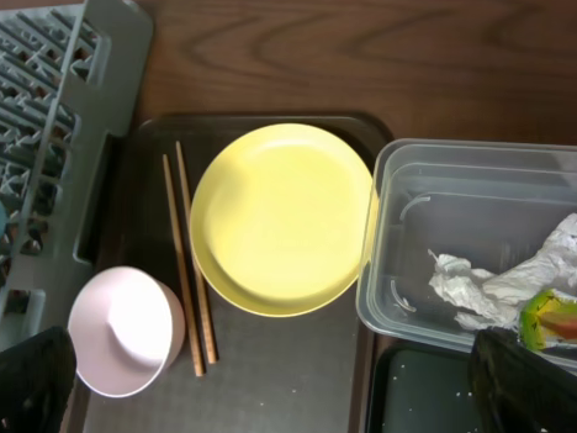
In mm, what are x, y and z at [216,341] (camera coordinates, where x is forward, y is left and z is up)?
(391, 71, -123)

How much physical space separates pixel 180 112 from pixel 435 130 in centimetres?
27.8

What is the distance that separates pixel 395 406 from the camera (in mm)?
338

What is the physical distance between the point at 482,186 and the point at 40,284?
0.424 meters

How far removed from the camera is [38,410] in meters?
0.081

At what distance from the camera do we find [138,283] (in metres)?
0.398

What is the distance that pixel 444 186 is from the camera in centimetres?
35.2

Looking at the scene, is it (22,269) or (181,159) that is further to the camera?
(181,159)

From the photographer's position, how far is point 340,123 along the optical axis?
0.403 meters

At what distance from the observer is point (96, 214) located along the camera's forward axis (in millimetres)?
447

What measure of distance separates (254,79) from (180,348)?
0.298m

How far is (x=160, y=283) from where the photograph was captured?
381 mm

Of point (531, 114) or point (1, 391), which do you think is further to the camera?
point (531, 114)

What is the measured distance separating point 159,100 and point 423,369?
402 millimetres

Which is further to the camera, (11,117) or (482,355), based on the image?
(11,117)

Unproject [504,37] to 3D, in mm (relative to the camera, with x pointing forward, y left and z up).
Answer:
(380, -200, 166)

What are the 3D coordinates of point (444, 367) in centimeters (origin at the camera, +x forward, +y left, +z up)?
(33.5, -12.8, -12.4)

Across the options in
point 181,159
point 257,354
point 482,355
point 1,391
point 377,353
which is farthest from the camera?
point 181,159

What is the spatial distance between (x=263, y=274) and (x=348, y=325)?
3.66 inches

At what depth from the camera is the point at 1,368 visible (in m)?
0.069

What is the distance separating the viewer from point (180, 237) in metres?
0.424

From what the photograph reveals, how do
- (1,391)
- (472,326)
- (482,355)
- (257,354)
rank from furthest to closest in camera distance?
(257,354), (472,326), (482,355), (1,391)

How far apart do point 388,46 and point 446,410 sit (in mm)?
339
